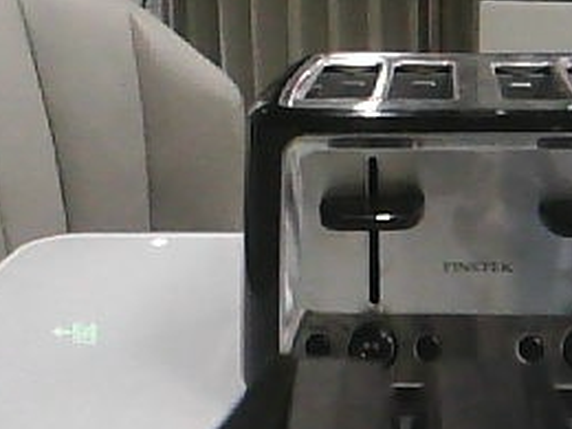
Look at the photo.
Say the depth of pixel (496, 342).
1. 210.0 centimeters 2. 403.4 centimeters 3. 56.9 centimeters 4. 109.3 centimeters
3

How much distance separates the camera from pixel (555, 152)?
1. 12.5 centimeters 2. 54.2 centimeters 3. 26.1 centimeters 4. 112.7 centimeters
2

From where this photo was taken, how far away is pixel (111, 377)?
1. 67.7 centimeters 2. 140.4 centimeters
1

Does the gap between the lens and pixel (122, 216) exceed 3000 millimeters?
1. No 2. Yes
1

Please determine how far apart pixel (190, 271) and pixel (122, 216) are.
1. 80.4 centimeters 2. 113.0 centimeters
1

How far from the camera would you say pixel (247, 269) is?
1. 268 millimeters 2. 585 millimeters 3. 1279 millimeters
2

